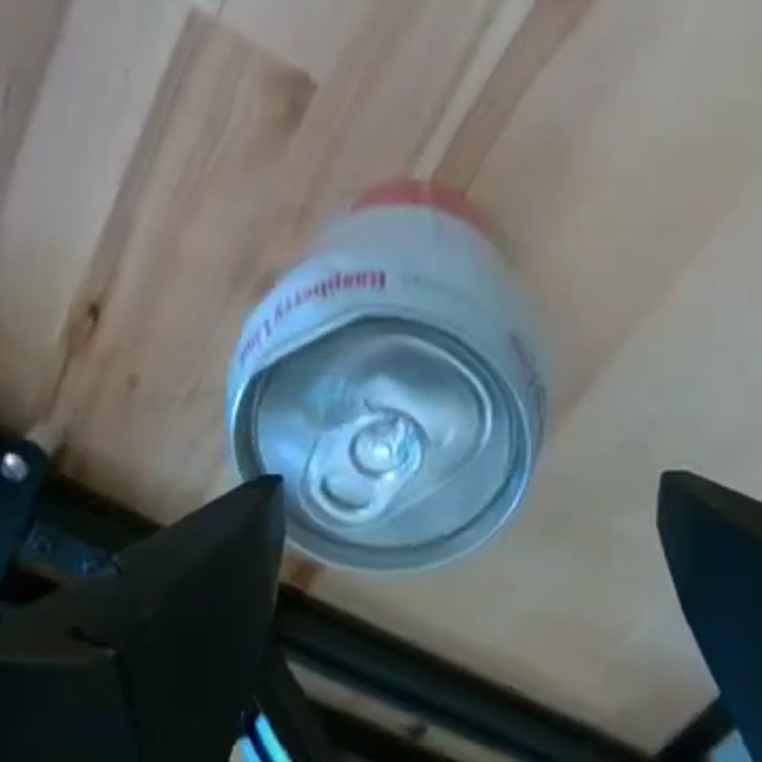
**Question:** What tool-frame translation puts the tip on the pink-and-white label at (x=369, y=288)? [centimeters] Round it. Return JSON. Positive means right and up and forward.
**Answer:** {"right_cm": -2, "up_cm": 3, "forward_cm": 2}

